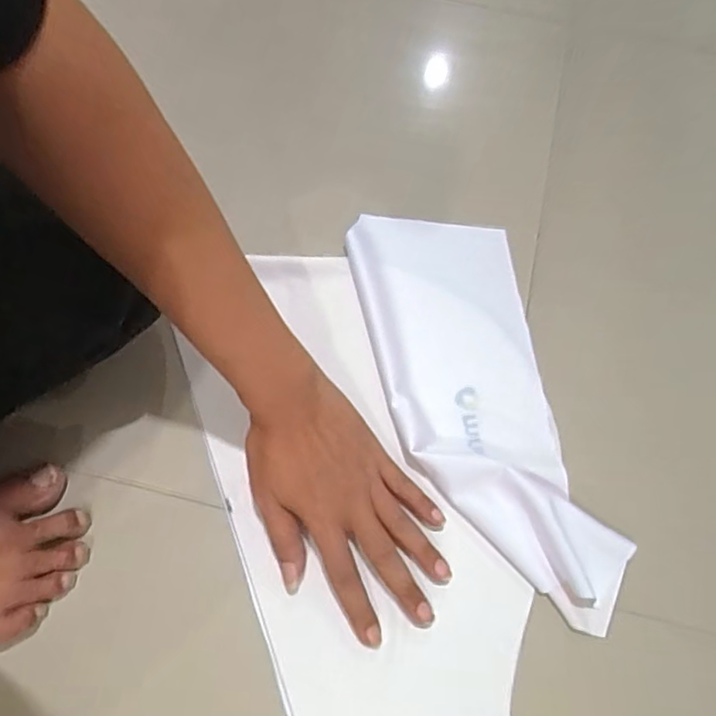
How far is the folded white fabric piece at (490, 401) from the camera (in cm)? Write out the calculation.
Endpoints: (403, 219), (574, 629)
Real size ≈ 36.6 cm
Size in pixels = √((574 - 403)² + (629 - 219)²) = 444 px
Focal length ≈ 570 px
Depth = focal length · real size / size in pixels = 570 · 36.6 / 444 = 47.0 cm
